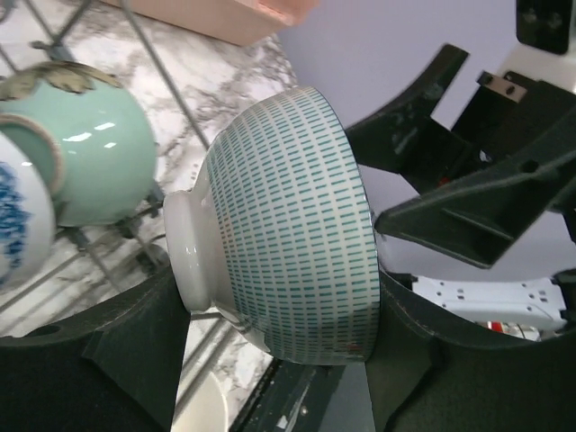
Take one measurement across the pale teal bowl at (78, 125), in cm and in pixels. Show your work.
Physical size ≈ 8.0 cm
Edges: (36, 166), (138, 104)
Apparent size = √((138 - 36)² + (166 - 104)²) = 119 px
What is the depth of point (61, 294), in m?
0.302
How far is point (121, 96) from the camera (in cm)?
24.0
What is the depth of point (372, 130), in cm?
25.9
